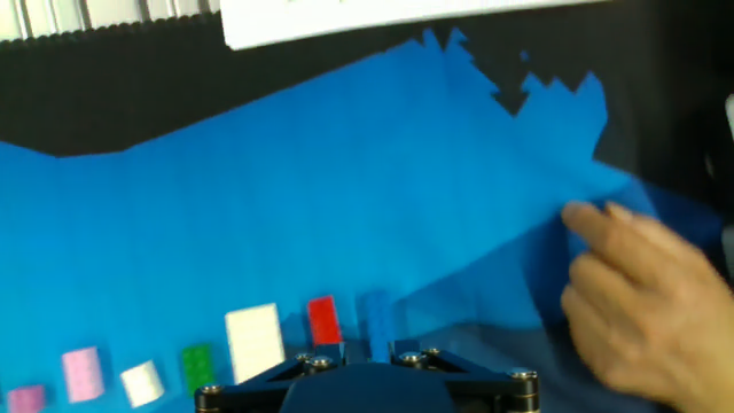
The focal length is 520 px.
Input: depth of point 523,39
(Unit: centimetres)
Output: The camera is 33.7 cm from point 523,39.
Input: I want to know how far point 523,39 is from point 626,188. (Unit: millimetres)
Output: Best guess: 118 mm.
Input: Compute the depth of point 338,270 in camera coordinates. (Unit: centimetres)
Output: Depth: 34.2 cm.
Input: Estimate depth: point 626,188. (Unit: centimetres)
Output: 34.0 cm or so.
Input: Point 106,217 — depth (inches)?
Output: It's roughly 13.4 in from the lens.
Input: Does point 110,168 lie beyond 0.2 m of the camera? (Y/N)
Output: Y
